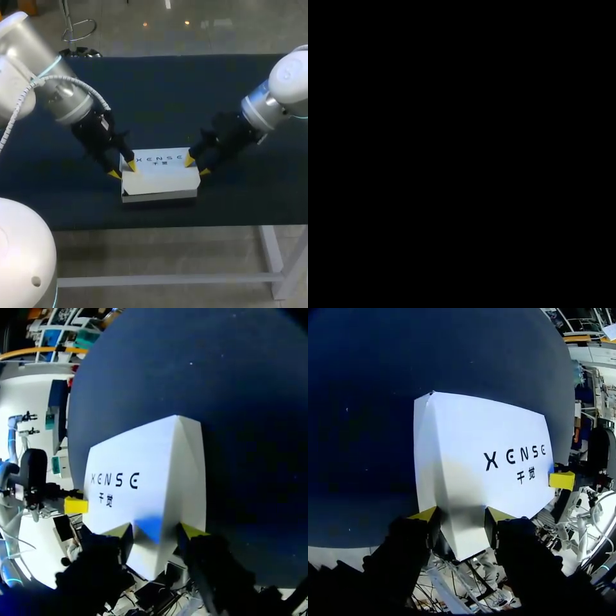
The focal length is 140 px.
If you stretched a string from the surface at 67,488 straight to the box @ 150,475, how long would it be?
approximately 125.2 in
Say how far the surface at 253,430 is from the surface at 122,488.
approximately 5.4 in
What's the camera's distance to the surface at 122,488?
approximately 5.0 in
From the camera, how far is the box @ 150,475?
approximately 4.2 in
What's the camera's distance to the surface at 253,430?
approximately 3.8 in
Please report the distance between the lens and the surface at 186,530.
approximately 3.4 in
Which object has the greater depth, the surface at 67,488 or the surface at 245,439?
the surface at 67,488
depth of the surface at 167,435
approximately 4.1 in
